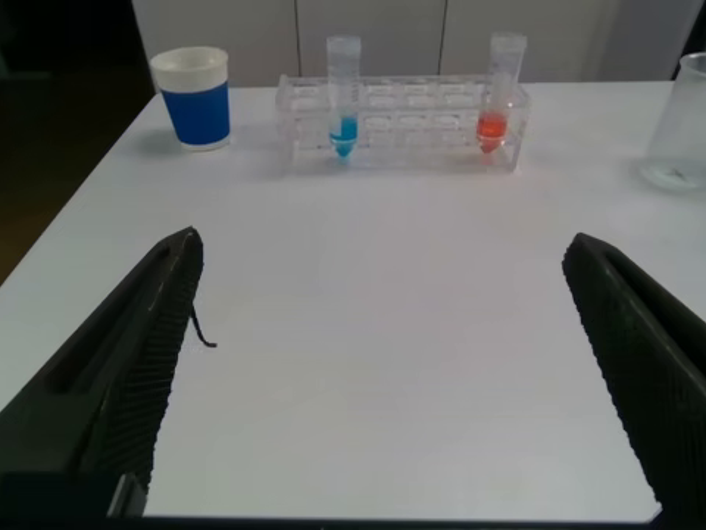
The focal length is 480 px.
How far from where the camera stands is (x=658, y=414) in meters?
0.08

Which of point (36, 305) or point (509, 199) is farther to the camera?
point (509, 199)

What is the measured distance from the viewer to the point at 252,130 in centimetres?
55.1

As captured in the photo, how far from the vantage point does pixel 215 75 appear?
18.52 inches

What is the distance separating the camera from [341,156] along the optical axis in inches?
18.95

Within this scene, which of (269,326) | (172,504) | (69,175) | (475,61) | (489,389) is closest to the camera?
(172,504)

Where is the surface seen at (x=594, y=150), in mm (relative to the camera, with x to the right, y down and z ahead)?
(258, -122, 513)

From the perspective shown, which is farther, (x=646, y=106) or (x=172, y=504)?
(x=646, y=106)

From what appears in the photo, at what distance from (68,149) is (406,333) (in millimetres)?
2409

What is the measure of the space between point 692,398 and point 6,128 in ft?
9.90

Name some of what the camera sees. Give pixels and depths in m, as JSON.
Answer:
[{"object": "blue paper cup", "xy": [194, 96], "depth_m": 0.474}]

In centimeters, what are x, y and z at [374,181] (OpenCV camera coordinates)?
(2.1, -8.1, 46.7)

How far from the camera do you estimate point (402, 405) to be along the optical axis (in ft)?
0.92

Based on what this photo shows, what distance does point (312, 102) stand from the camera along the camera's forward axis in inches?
19.11

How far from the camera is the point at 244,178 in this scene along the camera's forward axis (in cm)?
47.1

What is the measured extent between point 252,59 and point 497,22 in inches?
25.47

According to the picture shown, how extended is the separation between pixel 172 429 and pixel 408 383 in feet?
0.46

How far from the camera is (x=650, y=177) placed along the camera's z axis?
0.47m
